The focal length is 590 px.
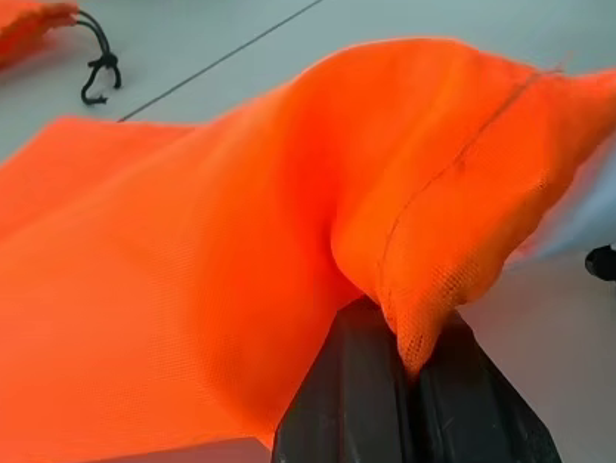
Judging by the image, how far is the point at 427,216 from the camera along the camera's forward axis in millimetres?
78

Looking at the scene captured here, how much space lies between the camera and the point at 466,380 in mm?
67

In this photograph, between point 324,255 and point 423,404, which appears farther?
point 324,255

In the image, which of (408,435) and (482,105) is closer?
(408,435)

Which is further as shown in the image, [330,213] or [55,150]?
[55,150]

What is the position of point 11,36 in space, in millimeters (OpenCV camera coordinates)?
(-153, -100, 309)

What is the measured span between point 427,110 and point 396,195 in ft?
0.067

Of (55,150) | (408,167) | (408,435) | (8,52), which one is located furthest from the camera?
(8,52)

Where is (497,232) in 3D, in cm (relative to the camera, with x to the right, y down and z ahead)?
(2.5, 0.0, 7.6)

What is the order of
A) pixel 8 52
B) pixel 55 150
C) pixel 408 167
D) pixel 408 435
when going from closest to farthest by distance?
1. pixel 408 435
2. pixel 408 167
3. pixel 55 150
4. pixel 8 52

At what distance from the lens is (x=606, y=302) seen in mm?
182

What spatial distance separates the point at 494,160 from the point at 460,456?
4.2 centimetres

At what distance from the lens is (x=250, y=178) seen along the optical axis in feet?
0.353

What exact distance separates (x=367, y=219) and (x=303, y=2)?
0.368 m

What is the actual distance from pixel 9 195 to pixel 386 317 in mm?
157

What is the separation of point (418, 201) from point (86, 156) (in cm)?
16.9

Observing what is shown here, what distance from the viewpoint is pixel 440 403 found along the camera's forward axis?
6.5 cm

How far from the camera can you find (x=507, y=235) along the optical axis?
76 mm

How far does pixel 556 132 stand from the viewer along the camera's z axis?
0.281 ft

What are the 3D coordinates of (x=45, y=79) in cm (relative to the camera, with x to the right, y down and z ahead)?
(-13.6, -7.9, 31.0)

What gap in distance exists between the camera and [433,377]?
0.222 feet

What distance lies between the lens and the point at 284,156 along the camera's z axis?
107 millimetres

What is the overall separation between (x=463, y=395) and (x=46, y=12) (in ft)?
1.074
